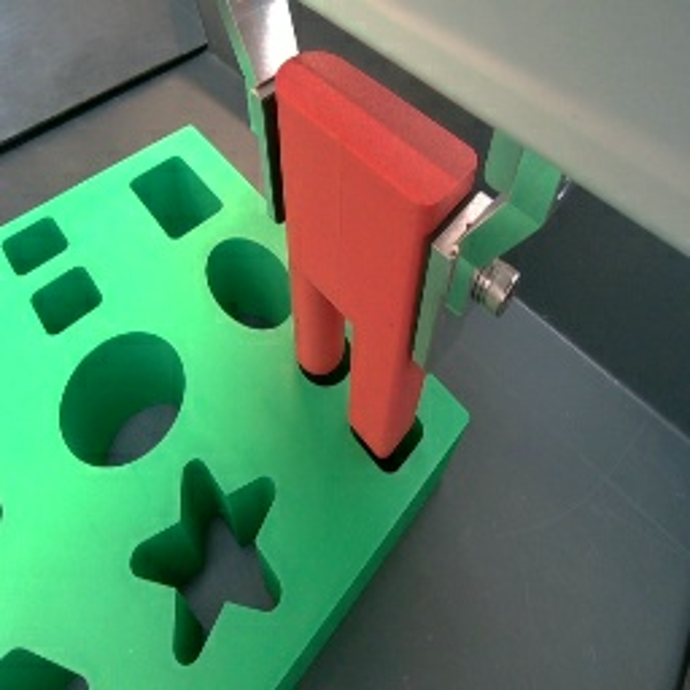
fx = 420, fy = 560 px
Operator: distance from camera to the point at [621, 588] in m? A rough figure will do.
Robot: 0.21
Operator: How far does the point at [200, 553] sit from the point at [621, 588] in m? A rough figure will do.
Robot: 0.21
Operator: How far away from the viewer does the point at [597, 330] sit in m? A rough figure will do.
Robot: 0.27
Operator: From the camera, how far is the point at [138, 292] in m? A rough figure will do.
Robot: 0.21
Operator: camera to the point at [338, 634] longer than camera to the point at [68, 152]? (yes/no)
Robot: no
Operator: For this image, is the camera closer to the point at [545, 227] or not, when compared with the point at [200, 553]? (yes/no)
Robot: no
